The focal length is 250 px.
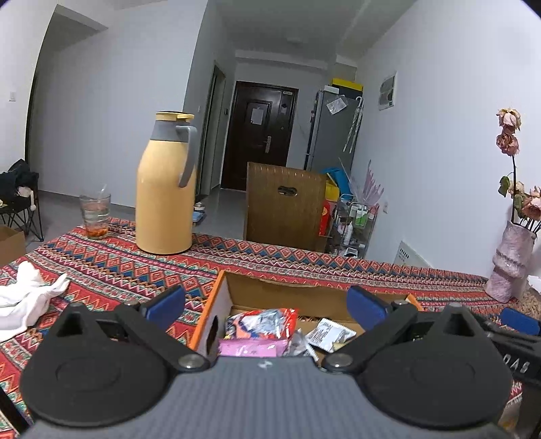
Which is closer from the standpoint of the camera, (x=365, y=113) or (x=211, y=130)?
(x=365, y=113)

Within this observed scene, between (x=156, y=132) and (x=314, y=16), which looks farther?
(x=314, y=16)

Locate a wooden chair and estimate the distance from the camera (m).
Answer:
(284, 209), 1.161 m

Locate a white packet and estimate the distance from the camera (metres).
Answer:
(329, 334), 0.343 metres

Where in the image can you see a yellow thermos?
[165, 185]

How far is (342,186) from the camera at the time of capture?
101.08 inches

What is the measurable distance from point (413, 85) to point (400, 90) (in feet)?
0.764

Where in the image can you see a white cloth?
(24, 300)

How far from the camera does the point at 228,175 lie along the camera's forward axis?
475.8 centimetres

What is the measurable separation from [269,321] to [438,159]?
1.397 meters

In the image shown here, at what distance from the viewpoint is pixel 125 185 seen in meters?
2.634

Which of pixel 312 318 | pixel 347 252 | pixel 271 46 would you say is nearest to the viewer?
pixel 312 318

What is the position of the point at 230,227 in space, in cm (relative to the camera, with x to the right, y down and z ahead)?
(-41.8, 1.9, 289.3)

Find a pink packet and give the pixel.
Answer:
[252, 347]

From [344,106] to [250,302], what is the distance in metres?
2.912

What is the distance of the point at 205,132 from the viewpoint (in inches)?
133.80

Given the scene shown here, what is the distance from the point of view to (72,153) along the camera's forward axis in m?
2.506

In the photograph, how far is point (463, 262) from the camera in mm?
871

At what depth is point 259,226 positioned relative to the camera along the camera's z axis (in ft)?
3.795

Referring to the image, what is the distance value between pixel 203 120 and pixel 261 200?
8.421 feet

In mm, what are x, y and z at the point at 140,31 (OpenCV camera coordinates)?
(-1480, -2281, 2031)

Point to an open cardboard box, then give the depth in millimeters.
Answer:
[290,291], 385 millimeters

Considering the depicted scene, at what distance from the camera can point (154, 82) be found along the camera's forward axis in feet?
7.390
